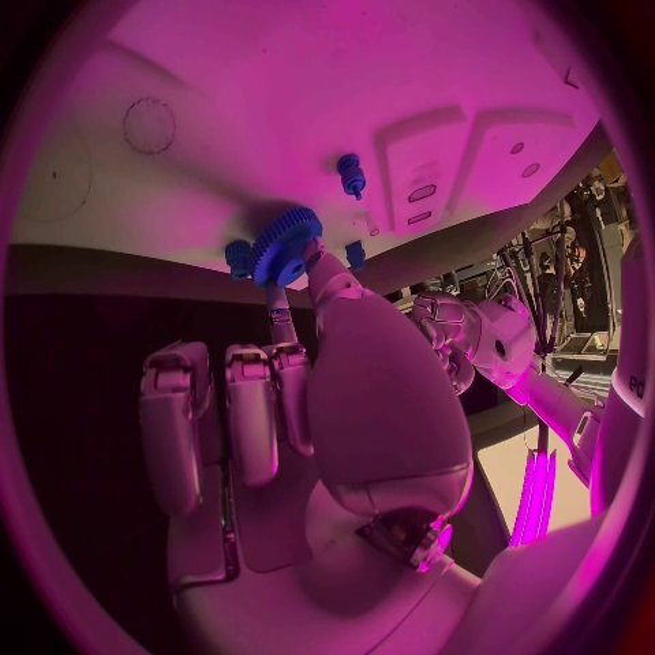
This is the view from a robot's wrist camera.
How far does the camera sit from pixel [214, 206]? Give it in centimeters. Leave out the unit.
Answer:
9.1
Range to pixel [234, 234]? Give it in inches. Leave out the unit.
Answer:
4.8
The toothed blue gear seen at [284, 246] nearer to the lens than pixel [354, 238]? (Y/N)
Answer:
Y
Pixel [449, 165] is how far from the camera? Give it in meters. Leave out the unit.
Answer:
0.091
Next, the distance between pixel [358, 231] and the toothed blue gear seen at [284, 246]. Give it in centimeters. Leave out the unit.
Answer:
8.8
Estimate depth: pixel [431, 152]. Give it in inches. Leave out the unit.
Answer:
3.1
